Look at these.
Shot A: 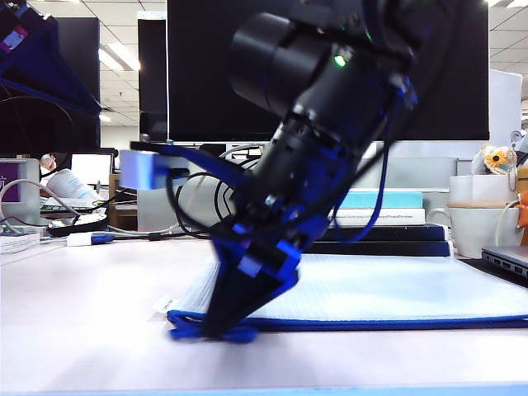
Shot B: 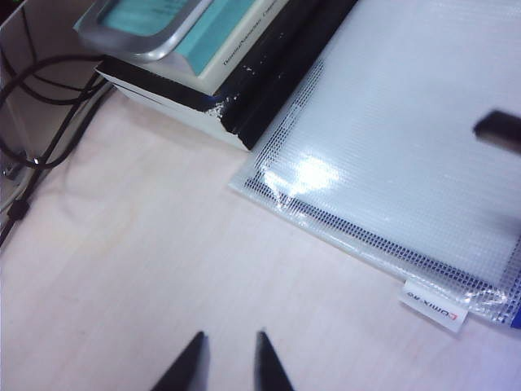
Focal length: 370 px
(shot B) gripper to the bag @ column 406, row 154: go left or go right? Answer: right
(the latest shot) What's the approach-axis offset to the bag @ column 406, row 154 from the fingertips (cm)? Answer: about 21.2 centimeters
